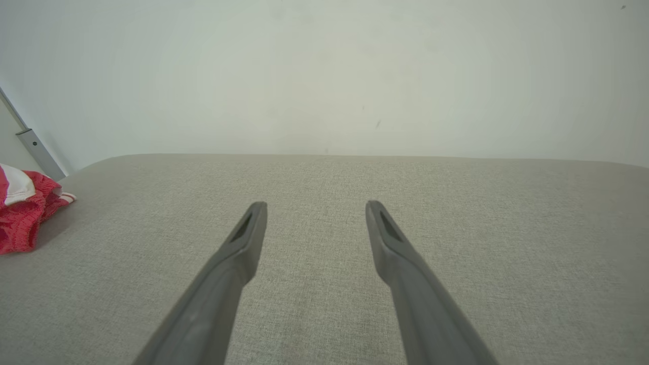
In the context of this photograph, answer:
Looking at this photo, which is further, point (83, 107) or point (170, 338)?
point (83, 107)

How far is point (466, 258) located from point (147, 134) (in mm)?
778

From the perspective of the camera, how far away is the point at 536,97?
17.34 inches

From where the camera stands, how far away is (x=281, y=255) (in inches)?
8.93

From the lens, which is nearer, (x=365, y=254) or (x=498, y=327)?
(x=498, y=327)

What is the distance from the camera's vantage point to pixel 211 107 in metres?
0.586

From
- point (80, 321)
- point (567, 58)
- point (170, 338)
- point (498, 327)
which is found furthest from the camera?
point (567, 58)

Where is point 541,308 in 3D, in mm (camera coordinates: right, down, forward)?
(156, 91, 169)

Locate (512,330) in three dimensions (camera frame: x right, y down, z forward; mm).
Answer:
(128, 101, 161)

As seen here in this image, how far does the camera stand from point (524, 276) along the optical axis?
0.190m

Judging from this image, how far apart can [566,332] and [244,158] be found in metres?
0.430

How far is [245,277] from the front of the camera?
8.0cm

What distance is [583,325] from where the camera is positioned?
0.157 m

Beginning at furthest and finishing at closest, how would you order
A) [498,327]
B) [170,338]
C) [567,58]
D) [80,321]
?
[567,58] → [80,321] → [498,327] → [170,338]

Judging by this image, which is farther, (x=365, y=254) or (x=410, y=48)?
(x=410, y=48)

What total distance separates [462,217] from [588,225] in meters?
0.119

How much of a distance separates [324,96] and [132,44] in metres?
0.448

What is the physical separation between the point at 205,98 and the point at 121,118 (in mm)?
286

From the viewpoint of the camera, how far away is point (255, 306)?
0.191 metres

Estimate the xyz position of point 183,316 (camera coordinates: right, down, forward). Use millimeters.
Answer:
(-33, 32, 58)

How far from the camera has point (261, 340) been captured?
0.172m

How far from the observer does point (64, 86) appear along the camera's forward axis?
63.8 centimetres

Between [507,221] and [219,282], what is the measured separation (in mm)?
273
